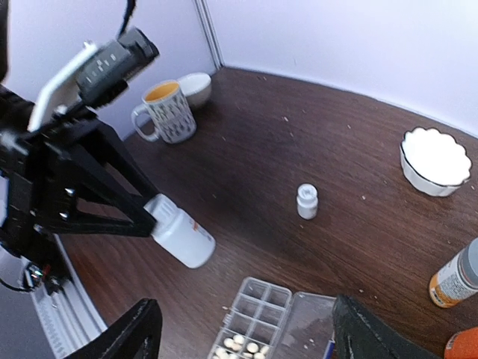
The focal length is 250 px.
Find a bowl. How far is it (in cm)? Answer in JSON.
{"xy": [195, 85], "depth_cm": 63.4}
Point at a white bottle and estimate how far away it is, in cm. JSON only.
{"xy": [178, 233], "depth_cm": 17.7}
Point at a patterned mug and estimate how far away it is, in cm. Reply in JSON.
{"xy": [165, 102], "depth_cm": 48.2}
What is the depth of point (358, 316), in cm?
7.1
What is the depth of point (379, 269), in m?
0.294
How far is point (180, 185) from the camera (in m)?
0.476
